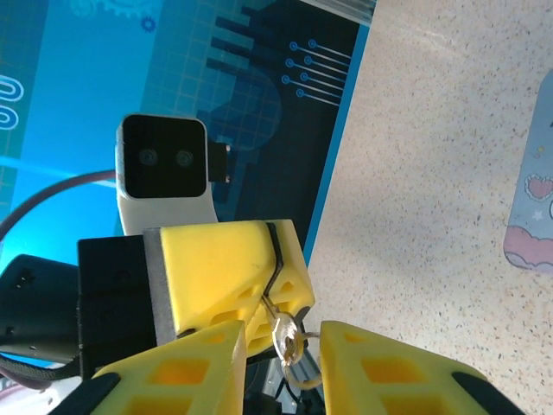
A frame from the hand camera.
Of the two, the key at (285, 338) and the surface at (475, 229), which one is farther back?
the surface at (475, 229)
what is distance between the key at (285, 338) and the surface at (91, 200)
roughly 0.676 metres
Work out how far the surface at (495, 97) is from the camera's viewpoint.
roughly 0.340 metres
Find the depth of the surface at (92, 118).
roughly 0.659 metres
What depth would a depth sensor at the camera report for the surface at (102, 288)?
roughly 0.141 metres
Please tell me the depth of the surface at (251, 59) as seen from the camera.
roughly 0.717 metres
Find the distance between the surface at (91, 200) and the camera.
roughly 0.678 metres
